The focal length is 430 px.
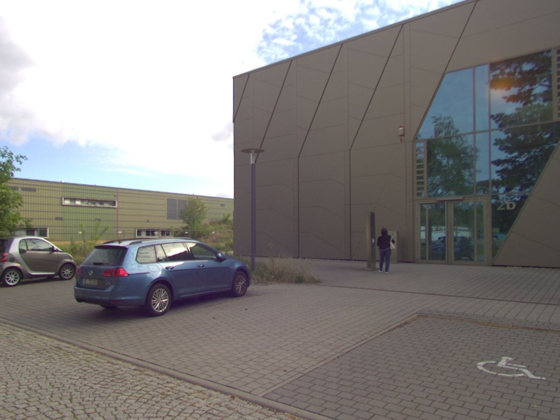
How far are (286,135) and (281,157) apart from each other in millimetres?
1079

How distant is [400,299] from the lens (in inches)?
388

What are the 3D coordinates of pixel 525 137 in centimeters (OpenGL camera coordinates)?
(1941, 556, -3762)

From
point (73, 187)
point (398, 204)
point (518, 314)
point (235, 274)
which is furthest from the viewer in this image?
point (73, 187)

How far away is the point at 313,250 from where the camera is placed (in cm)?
2100

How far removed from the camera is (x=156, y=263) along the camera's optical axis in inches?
323

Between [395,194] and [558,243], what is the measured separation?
18.8 feet

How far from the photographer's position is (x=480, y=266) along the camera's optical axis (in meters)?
16.6

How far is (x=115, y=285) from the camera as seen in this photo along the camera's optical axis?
294 inches

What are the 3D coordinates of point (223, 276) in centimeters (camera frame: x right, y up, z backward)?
(-130, -147, -971)

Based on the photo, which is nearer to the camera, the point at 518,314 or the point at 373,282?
the point at 518,314

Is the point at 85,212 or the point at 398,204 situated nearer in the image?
the point at 398,204

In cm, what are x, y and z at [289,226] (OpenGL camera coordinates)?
(43, -79, -2184)

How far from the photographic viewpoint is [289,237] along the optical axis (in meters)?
21.8

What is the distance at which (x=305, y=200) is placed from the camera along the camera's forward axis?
21.4 meters

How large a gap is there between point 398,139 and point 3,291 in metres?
15.8

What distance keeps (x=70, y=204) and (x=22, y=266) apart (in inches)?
2529

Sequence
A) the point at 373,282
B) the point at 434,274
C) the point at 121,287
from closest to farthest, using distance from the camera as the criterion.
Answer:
the point at 121,287 → the point at 373,282 → the point at 434,274

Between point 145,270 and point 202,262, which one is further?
point 202,262

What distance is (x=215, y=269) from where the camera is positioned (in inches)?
379

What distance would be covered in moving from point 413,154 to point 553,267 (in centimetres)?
626

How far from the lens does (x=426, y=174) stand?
60.0 ft

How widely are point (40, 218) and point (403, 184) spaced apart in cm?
6458
